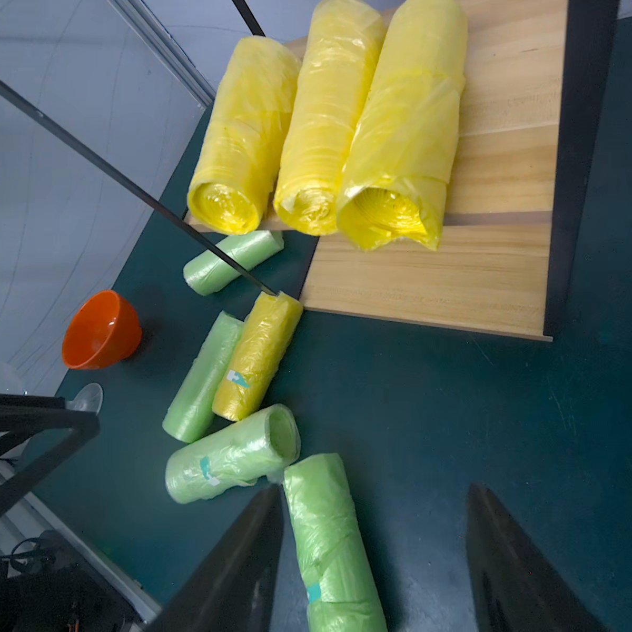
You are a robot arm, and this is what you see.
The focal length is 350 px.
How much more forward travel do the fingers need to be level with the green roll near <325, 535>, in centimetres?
roughly 11.3 centimetres
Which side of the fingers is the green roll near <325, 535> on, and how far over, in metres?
left 0.034 metres
